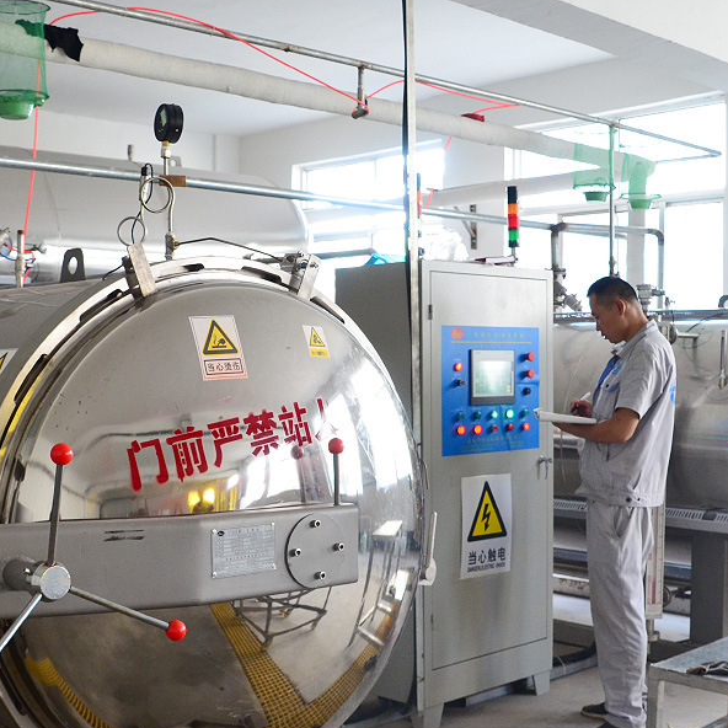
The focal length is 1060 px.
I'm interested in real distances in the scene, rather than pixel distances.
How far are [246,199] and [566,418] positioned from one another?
8.62 ft

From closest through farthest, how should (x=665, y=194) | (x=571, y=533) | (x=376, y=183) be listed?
1. (x=571, y=533)
2. (x=665, y=194)
3. (x=376, y=183)

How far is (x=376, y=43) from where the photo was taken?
6773mm

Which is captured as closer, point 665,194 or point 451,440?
point 451,440

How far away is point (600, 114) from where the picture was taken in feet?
23.6

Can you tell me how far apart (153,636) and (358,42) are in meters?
5.77

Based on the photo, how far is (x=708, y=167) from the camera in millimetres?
6877

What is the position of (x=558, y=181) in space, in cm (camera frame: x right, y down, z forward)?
(100, -94, 558)

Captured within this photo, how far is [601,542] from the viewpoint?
10.1 ft

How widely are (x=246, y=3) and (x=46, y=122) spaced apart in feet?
10.2

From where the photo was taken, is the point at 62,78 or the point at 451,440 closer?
the point at 451,440

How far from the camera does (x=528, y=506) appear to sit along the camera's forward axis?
3415 mm

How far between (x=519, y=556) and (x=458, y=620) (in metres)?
0.34

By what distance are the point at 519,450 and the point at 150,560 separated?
2113 mm

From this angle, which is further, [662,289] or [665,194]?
[665,194]

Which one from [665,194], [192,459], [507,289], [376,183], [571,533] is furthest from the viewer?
[376,183]

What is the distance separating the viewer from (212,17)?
20.8 feet

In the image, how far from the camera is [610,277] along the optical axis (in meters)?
3.30

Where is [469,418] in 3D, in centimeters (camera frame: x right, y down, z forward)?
(32, 17, 323)

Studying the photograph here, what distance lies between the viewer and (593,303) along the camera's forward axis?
10.6ft

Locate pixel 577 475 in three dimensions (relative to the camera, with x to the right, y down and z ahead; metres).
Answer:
(0.83, 0.44, 4.20)

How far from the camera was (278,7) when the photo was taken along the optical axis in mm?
6108

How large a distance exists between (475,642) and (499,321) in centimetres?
99
